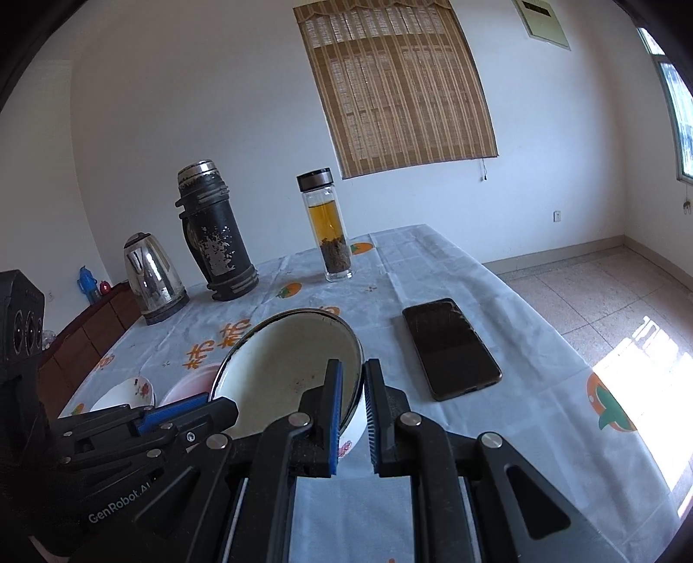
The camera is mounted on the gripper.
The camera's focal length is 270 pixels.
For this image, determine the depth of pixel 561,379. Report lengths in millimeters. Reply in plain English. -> Along the camera's viewing axis, pixel 561,379 is 191 mm out.
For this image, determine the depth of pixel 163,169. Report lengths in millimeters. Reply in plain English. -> Along the camera's viewing axis, pixel 163,169 is 1508 mm out.
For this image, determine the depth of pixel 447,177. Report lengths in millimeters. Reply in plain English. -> Along the camera's viewing axis, pixel 447,177 is 1633 mm out.
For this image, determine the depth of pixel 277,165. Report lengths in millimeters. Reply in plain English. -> Along the camera's viewing axis, pixel 277,165 is 1580 mm out.
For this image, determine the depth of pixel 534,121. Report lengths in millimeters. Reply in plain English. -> Along the camera's viewing axis, pixel 534,121 is 1347 mm out.
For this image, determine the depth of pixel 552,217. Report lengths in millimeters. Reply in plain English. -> Along the camera's viewing axis, pixel 552,217 is 1690 mm out.
